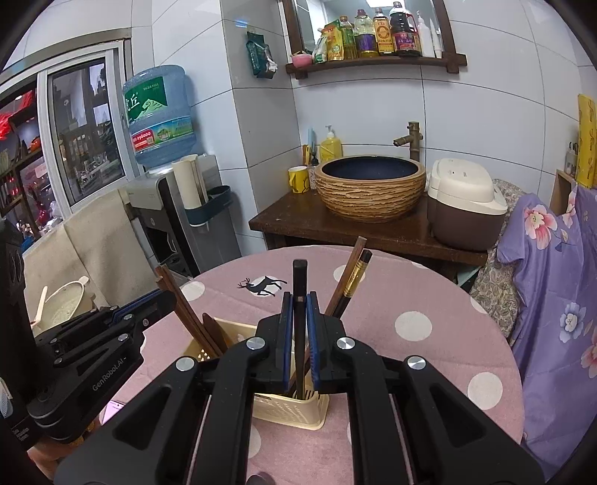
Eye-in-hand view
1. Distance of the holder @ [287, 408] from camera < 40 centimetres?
yes
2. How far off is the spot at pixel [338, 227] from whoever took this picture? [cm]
approx. 68.6 centimetres
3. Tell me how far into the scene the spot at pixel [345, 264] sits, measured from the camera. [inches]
approx. 21.0 inches
